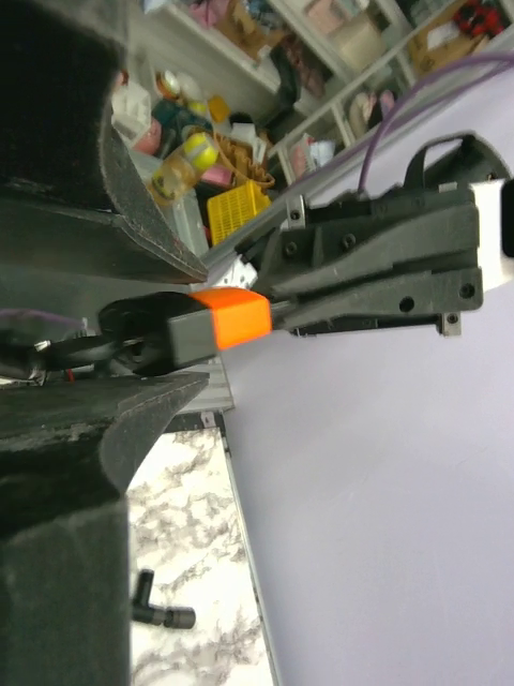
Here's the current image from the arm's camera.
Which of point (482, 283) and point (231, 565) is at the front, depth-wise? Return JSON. {"estimate": "point (482, 283)"}
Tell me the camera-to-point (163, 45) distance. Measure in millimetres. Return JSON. {"estimate_mm": 2177}
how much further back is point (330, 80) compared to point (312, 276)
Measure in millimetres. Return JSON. {"estimate_mm": 2300}
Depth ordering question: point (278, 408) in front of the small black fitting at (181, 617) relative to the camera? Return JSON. {"estimate": false}
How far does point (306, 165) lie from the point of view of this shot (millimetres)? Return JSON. {"estimate_mm": 2294}
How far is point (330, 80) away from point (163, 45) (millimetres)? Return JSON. {"estimate_mm": 973}
